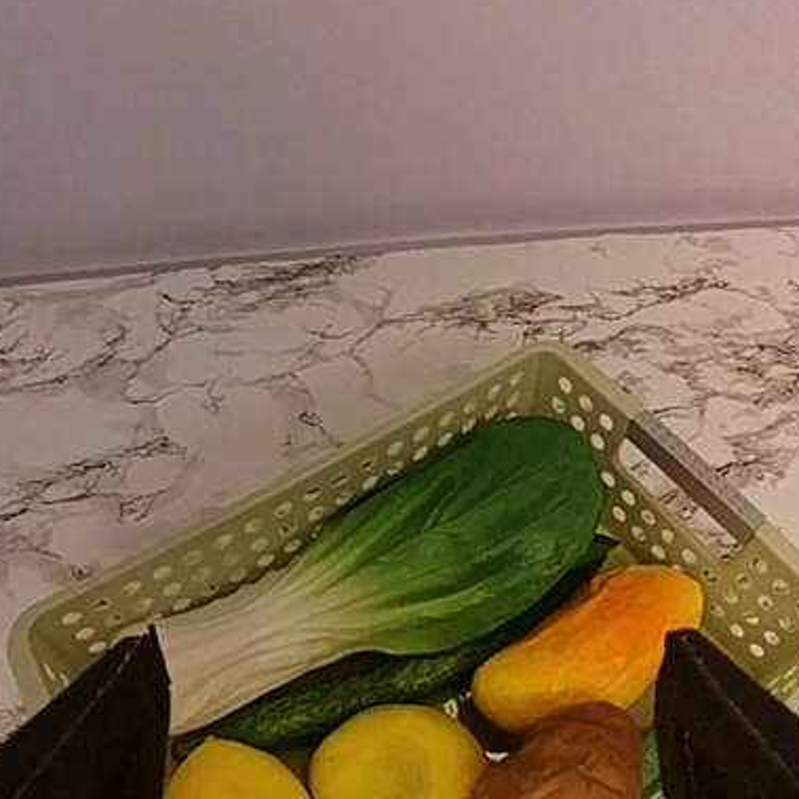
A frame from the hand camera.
lateral correction for the green bok choy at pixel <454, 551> = 2 cm to the right
lateral correction for the cucumber at pixel <294, 715> = 5 cm to the left
the green bok choy depth value = 29 cm
the cucumber at pixel <294, 715> forward offset from the jaw tips along the tool axis = 11 cm
